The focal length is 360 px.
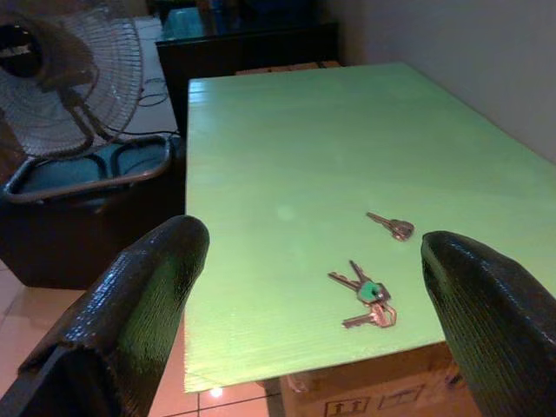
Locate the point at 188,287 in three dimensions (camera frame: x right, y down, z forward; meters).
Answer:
(-0.024, 0.020, 0.091)

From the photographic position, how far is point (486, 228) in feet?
1.189

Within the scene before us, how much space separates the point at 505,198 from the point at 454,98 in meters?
0.271

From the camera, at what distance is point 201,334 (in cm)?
28.7

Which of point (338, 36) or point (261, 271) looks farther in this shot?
point (338, 36)

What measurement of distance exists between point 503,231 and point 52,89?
0.862m

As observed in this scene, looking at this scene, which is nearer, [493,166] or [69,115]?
[493,166]

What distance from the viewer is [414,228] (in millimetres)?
366

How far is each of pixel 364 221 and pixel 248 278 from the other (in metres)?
0.138

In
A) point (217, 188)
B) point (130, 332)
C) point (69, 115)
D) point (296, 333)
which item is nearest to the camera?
point (130, 332)

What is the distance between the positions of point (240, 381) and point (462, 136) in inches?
17.41

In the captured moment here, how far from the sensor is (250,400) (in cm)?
76.8

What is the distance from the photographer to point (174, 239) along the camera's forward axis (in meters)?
0.085

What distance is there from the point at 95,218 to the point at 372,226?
685mm

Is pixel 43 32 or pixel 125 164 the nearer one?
pixel 43 32

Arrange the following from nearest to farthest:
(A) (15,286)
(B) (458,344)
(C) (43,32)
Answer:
1. (B) (458,344)
2. (C) (43,32)
3. (A) (15,286)

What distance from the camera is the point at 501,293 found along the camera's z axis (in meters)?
0.070

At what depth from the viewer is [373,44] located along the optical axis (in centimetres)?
85.8

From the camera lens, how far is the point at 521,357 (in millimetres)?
63

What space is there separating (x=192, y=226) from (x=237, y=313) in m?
0.223

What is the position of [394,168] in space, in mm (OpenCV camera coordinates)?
(142, -52, 450)

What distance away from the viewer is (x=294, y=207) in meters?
0.400

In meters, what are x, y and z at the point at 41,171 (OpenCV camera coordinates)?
(-0.623, -0.098, 0.906)
